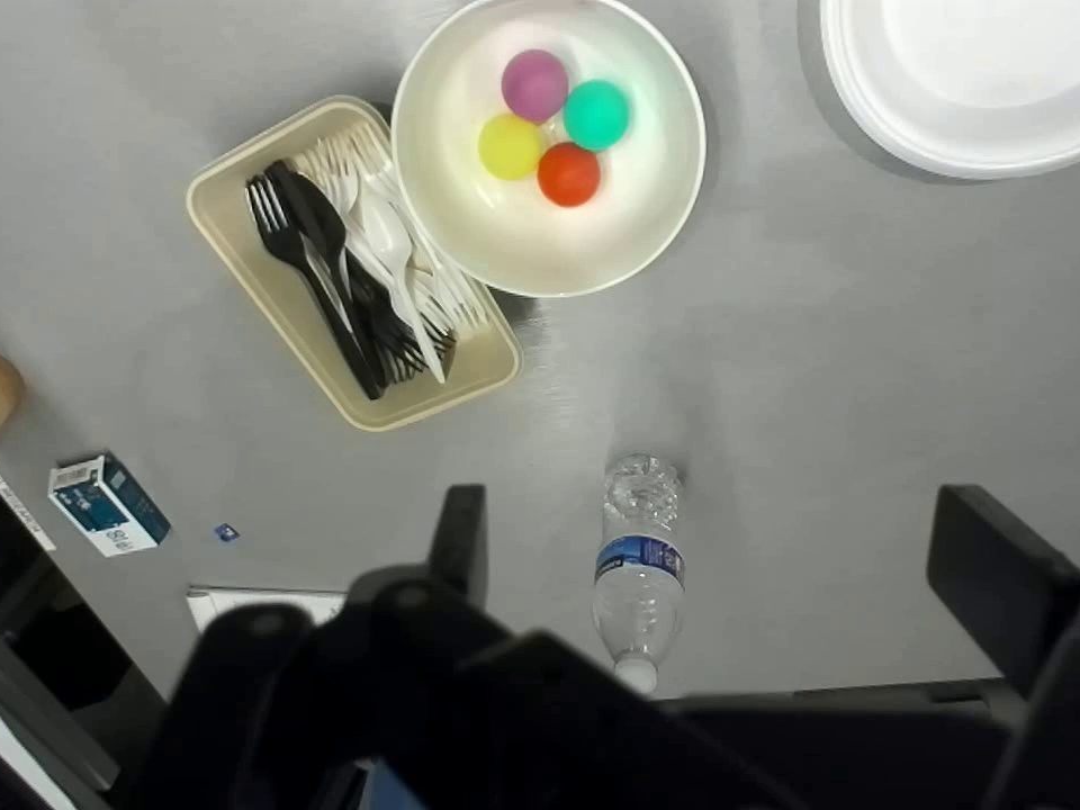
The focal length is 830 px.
With fingers that open to 9 centimetres, is the pink ball narrow enough for the gripper to close around it? Write 1 for yes and 0 for no. Answer: 1
Which direction on screen, down or up, brings the pink ball to the bowl @ (x=599, y=250)? Answer: down
